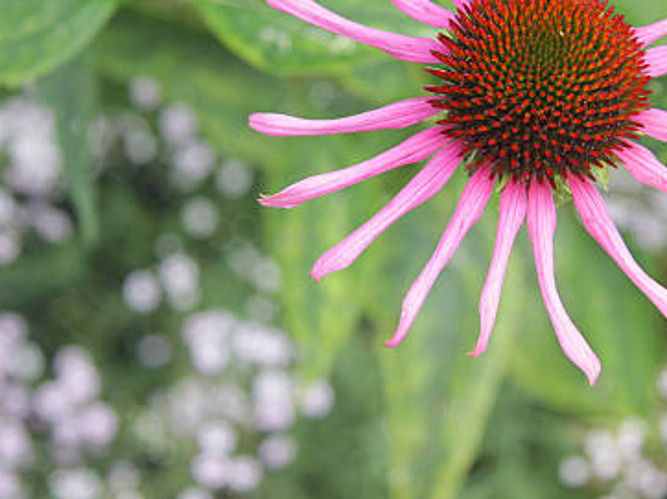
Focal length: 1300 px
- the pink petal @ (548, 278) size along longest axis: 3.4 cm
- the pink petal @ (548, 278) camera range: 20.5 cm
